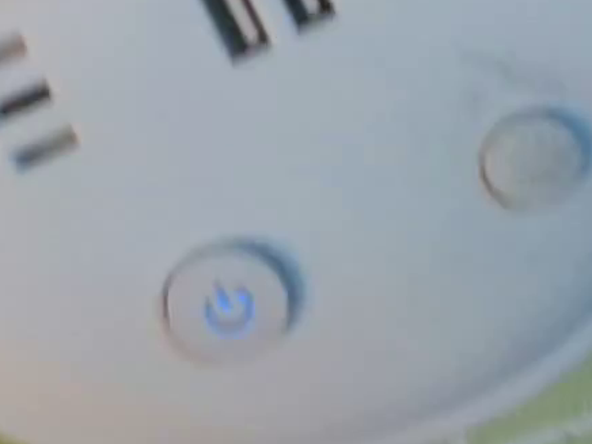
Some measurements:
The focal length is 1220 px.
<question>the power button at 228,304 further than 5 in from cam
[A] No
[B] Yes</question>
<answer>B</answer>
<question>Measure the straight-line distance from the power button at 228,304 to the plain button at 535,156.
[A] 1 in
[B] 2 in</question>
<answer>B</answer>
<question>How far does the camera sit from the plain button at 535,156?
[A] 11 in
[B] 18 in
[C] 6 in
[D] 30 in</question>
<answer>C</answer>
<question>i need the depth for the point at 205,189
[A] 13 in
[B] 3 in
[C] 6 in</question>
<answer>C</answer>
<question>what depth is the point at 512,160 at
[A] 6 in
[B] 1 in
[C] 3 in
[D] 2 in</question>
<answer>A</answer>
<question>Distance of the point at 143,42 relative to the point at 515,95?
[A] 1 in
[B] 2 in
[C] 4 in</question>
<answer>B</answer>
<question>Work out how far the point at 228,387 is from the point at 205,189. Round it.</question>
<answer>1 in</answer>
